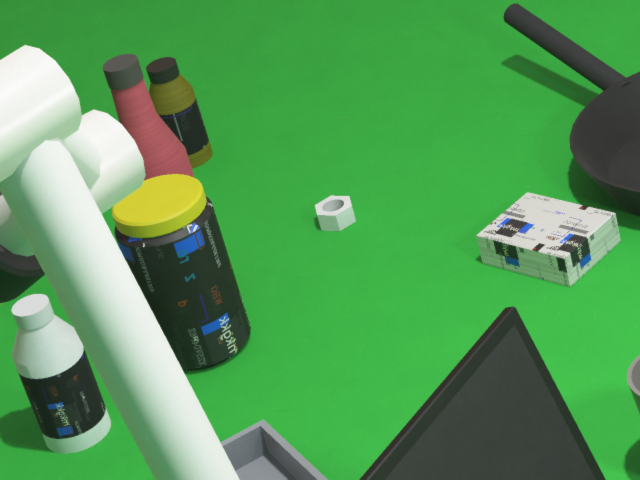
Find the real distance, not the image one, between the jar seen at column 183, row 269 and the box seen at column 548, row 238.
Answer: ~0.30 meters.
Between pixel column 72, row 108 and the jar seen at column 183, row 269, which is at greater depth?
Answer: The jar seen at column 183, row 269.
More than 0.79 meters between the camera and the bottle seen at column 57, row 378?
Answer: Yes.
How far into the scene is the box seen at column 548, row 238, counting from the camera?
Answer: ~1.63 meters.
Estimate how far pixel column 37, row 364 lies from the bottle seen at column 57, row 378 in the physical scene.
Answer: ~0.02 meters.
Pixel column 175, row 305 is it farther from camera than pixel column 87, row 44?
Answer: No.
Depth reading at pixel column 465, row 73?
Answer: ~1.98 meters.
